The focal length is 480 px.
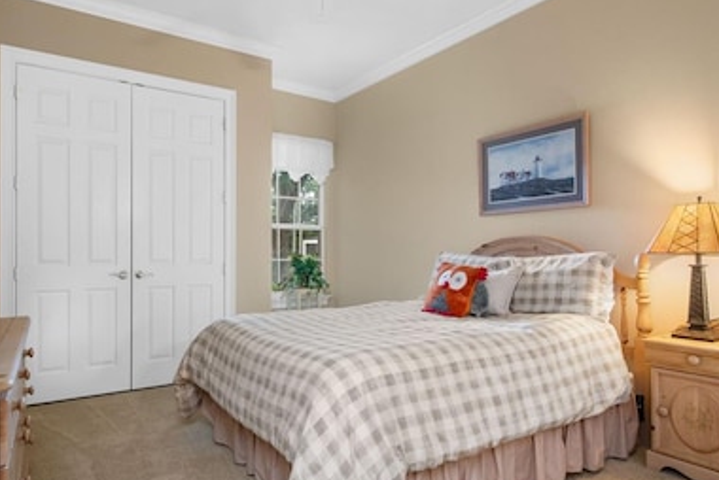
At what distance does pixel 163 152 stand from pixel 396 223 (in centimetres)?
220

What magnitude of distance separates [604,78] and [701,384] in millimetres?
1876

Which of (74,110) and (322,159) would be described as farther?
(322,159)

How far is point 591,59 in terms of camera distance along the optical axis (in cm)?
326

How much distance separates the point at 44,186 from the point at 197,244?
3.93 feet

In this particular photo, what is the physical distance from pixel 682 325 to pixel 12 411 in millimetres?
2976

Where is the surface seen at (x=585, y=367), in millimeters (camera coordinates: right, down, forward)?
(1084, 625, 2452)

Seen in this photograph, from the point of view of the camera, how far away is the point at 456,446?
1927 millimetres

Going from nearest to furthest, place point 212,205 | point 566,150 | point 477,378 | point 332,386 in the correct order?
point 332,386, point 477,378, point 566,150, point 212,205

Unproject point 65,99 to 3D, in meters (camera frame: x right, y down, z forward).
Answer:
(-2.14, -1.02, 3.33)

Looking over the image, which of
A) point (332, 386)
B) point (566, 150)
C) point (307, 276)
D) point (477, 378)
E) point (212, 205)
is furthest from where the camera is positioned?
point (307, 276)

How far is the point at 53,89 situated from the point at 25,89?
0.18 meters

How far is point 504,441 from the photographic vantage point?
2078 mm

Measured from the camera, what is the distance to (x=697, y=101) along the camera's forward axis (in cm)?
279

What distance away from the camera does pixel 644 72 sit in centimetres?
302

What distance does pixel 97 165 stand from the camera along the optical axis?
344cm

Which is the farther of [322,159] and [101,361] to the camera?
[322,159]

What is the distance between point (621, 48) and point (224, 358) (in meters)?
2.97

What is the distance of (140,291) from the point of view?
3626mm

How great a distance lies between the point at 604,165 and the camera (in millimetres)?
3190

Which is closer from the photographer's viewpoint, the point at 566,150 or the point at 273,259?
the point at 566,150

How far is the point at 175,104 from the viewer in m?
3.83

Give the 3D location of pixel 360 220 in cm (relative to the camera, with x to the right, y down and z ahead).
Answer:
(-2, -20, 514)
